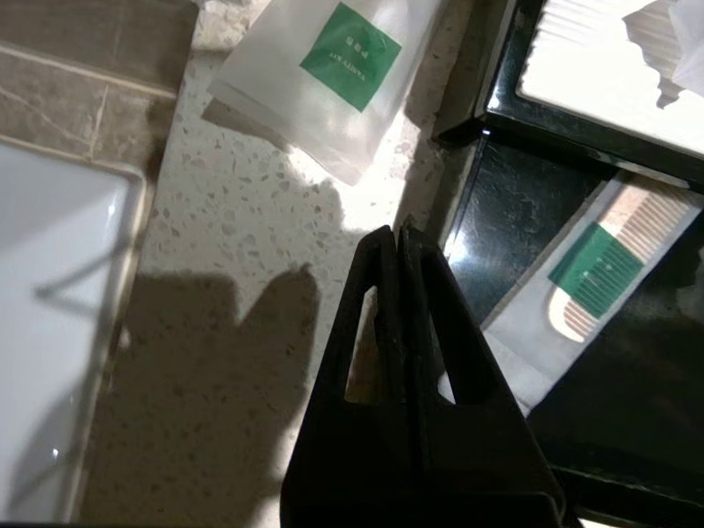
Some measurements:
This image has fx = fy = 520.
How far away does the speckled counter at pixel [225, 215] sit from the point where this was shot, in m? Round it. Maybe 0.21 m.
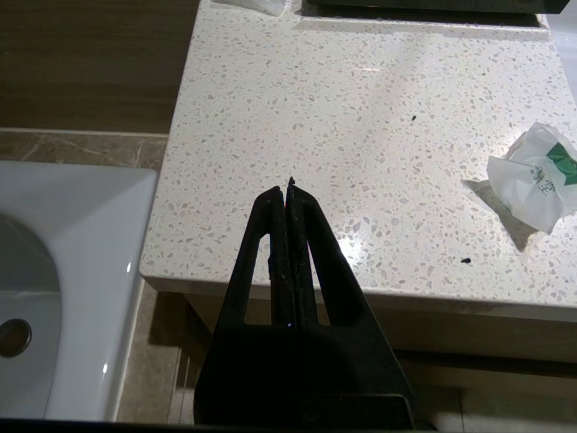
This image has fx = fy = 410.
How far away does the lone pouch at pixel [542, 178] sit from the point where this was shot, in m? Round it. Maybe 0.26 m.
